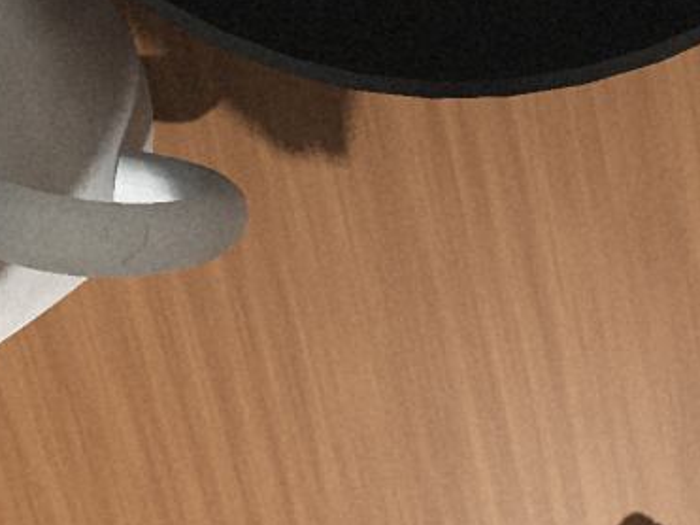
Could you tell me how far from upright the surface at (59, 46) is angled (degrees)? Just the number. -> 2
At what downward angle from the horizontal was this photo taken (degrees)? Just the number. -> 76
